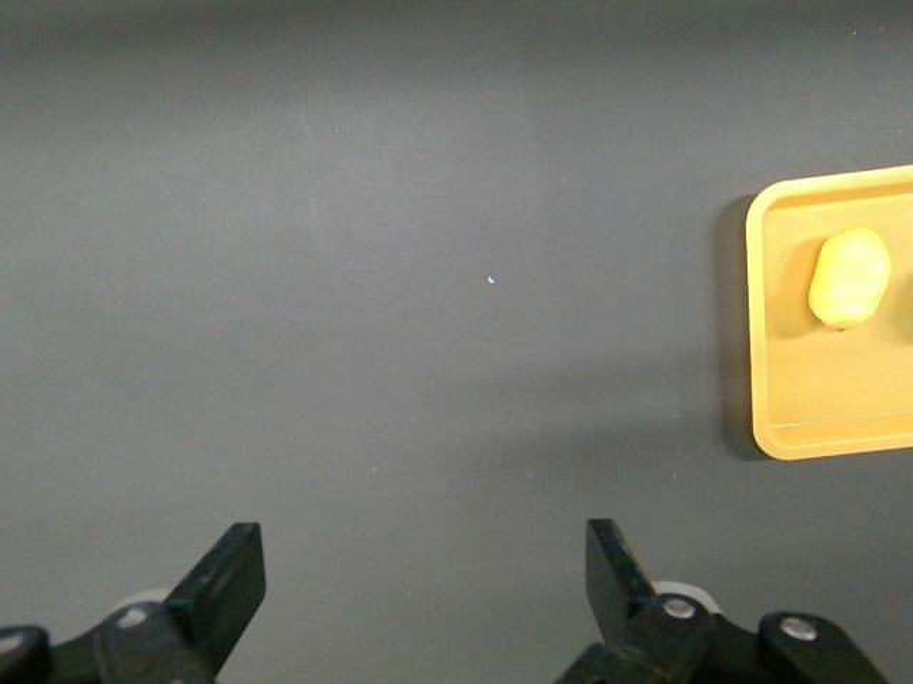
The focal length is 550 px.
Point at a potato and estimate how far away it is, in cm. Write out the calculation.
Location: (848, 277)
Edges: (836, 330), (864, 228)
Size in the image = sqrt((864 - 836)^2 + (330 - 228)^2) = 106 px
Actual size: about 9.1 cm
Depth = focal length * actual size / size in the image = 550 * 9.1 / 106 = 47.2 cm
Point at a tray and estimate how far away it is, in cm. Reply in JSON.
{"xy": [836, 401], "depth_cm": 54.4}
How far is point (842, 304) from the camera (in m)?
0.477
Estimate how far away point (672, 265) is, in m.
0.530
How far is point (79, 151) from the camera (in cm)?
52.2
